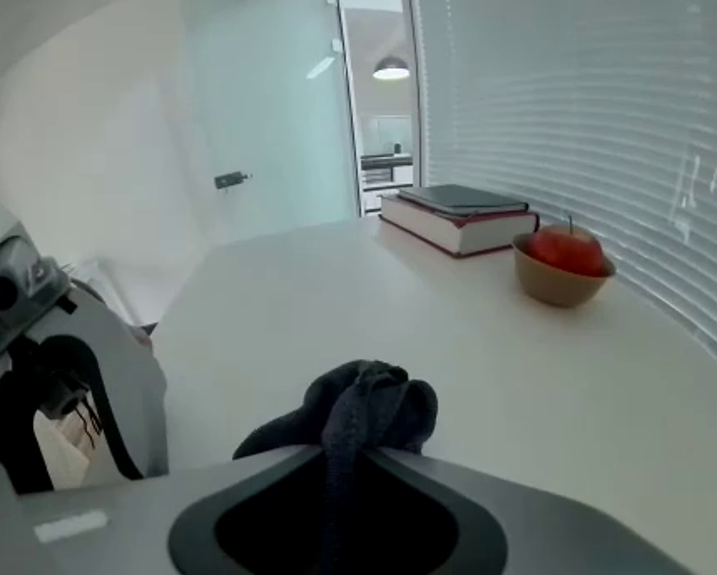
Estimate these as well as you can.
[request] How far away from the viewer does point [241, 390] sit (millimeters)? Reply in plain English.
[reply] That's 174 mm.
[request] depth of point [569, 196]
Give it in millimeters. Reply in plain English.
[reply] 398 mm.
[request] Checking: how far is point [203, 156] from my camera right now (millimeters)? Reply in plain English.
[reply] The camera is 1397 mm from point [203, 156].
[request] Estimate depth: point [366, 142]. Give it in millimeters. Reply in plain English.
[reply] Maybe 2152 mm.
